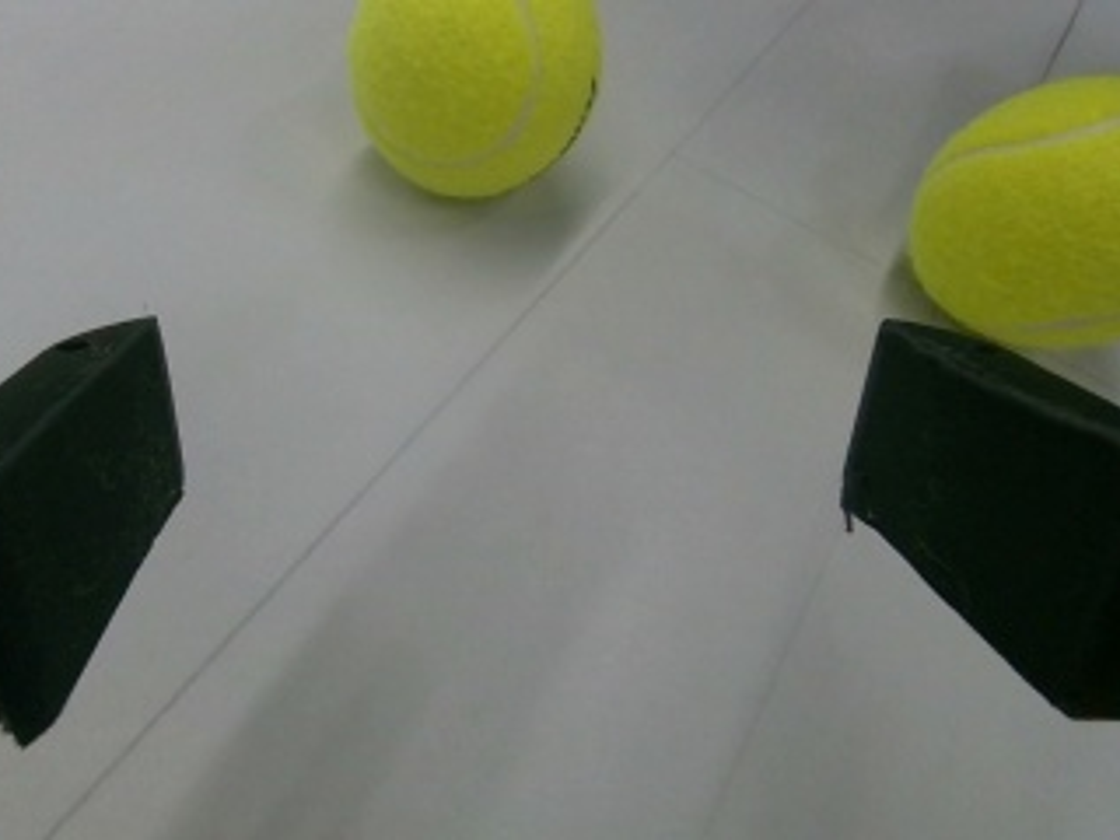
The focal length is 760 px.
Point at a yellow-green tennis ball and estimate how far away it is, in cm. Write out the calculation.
Pixel: (1062, 201)
Edges: (1058, 82), (1058, 344)
Apparent size = 344 − 82 = 262 px
Real size ≈ 6.4 cm
Depth = focal length × real size ÷ apparent size = 760 × 6.4 ÷ 262 = 18.6 cm
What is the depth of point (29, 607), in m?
0.07
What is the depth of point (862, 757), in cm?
14.9
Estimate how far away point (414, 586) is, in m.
0.16
